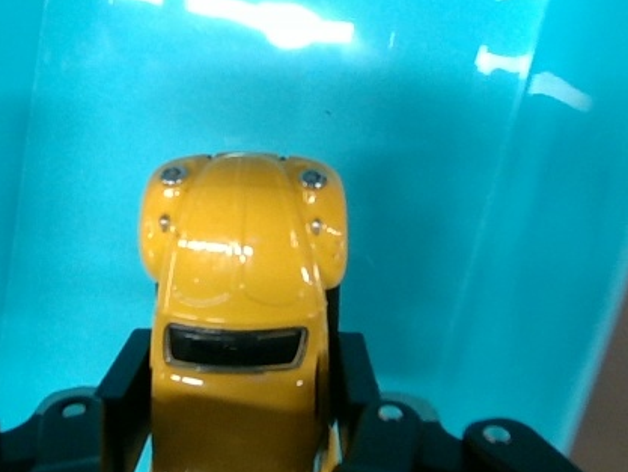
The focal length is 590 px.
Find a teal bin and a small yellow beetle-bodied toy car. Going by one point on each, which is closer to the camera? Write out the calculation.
Teal bin: at (457, 9), depth ≈ 25.9 cm
Small yellow beetle-bodied toy car: at (243, 231), depth ≈ 12.9 cm
Comparison: 12.9 < 25.9
Answer: small yellow beetle-bodied toy car
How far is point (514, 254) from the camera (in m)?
0.25
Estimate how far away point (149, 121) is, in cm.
27.8
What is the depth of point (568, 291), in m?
0.20
